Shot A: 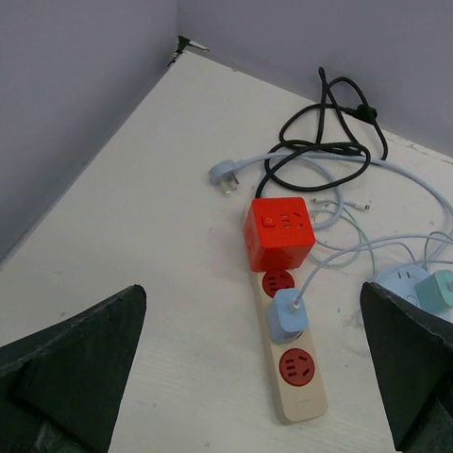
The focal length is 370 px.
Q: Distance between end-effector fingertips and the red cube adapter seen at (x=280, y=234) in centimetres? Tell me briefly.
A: Close to 21.7 centimeters.
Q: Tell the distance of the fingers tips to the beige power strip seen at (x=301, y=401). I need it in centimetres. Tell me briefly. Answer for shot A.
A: 24.5 centimeters away.
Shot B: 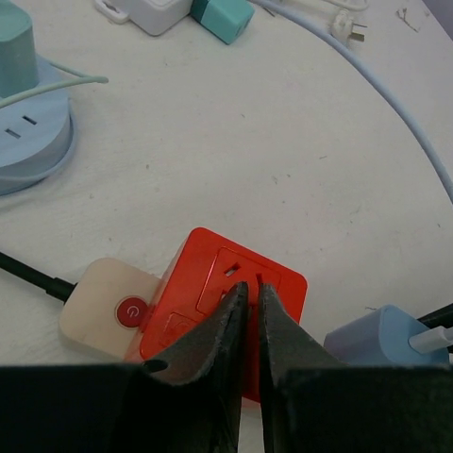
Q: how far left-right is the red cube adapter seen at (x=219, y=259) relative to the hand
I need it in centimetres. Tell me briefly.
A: Looks like 1.5 centimeters to the left.
